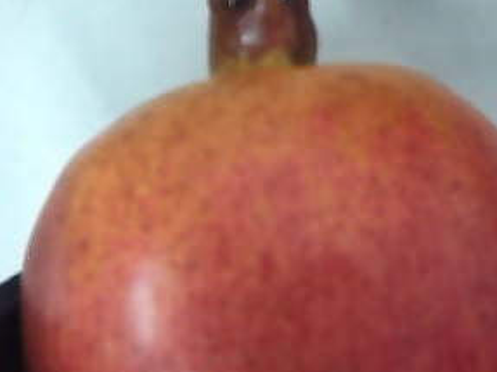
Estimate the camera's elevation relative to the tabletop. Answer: 0.169 metres
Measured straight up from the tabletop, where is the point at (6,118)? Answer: 0.000 metres
